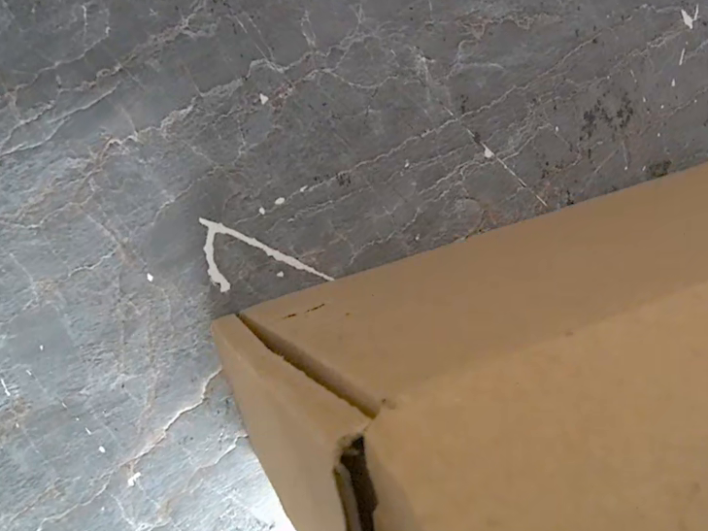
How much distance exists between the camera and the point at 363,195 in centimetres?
25.5

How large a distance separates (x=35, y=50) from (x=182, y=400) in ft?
0.380

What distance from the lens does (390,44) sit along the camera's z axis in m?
0.255

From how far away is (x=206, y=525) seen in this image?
0.244 metres

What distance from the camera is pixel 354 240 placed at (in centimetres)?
25.5

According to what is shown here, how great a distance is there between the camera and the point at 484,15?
10.50 inches

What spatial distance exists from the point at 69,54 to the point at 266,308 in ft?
0.322

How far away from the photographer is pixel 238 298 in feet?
0.797

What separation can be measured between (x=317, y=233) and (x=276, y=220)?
0.016 metres

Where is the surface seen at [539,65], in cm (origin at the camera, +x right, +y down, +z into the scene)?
(8.2, -8.1, 27.6)

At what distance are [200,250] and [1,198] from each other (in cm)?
6.1

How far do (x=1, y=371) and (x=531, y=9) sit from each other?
0.235 metres

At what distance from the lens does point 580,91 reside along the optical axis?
0.282 m

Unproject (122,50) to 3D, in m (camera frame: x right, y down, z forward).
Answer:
(-0.074, -0.066, 0.228)

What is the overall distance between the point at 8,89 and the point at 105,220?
1.80 inches

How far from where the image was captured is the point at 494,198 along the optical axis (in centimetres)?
27.3

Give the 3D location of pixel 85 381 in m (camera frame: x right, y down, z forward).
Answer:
(-0.087, 0.036, 0.230)

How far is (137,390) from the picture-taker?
0.770 feet
